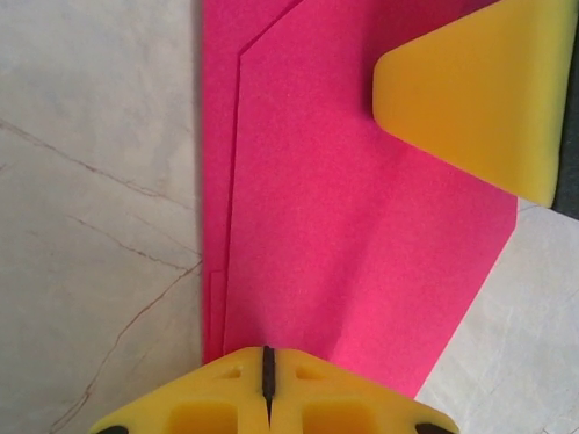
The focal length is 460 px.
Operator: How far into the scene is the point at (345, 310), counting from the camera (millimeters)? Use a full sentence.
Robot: From the lens, the point at (345, 310) is about 104 mm away.
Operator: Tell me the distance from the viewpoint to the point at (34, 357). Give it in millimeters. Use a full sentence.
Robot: The point at (34, 357) appears at a camera distance of 72 mm.
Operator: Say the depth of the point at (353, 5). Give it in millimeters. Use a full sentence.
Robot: The range from the camera to the point at (353, 5) is 92 mm.
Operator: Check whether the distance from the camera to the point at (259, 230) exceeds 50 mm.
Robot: Yes.
